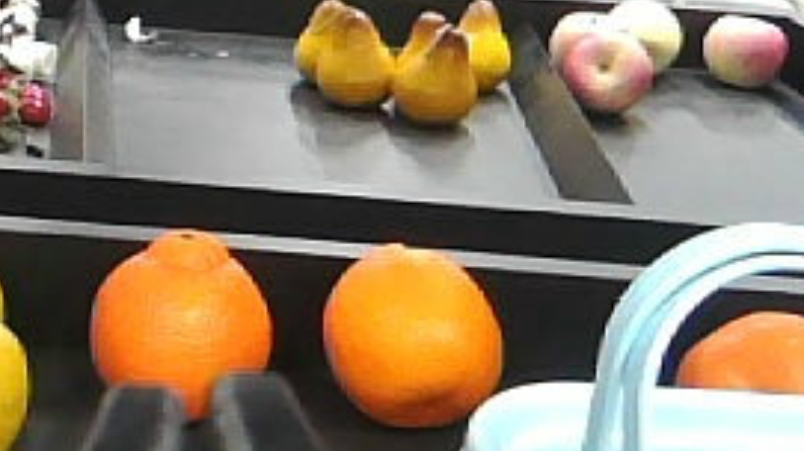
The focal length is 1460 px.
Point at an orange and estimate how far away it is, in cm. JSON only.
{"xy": [410, 330], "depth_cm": 73.7}
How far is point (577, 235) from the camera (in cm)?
92.8
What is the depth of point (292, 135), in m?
1.252
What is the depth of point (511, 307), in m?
0.832
